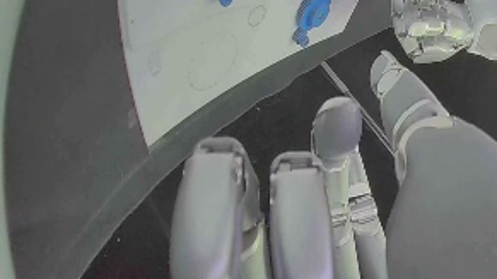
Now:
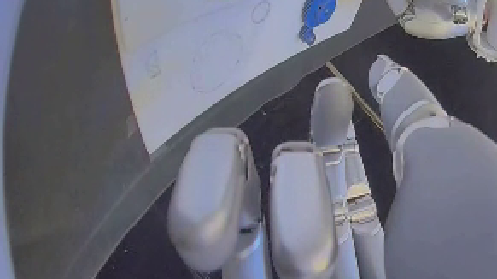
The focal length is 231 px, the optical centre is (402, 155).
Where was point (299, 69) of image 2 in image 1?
[293, 69]
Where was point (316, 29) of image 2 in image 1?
[310, 33]
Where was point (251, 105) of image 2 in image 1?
[246, 102]
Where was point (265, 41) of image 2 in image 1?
[260, 43]
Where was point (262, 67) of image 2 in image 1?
[257, 67]
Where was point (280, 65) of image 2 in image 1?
[275, 66]
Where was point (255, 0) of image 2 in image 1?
[252, 6]
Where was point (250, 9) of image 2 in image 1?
[247, 13]
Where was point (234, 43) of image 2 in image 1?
[231, 45]
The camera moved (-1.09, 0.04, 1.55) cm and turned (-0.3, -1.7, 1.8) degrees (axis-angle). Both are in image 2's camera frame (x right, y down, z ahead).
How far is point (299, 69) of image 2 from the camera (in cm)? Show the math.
In image 1: (293, 69)
Lens distortion: too large to triangulate
Depth by eye ≈ 38.1 cm
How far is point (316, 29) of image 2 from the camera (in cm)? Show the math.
In image 1: (310, 33)
Lens distortion: too large to triangulate
Depth by eye ≈ 33.9 cm
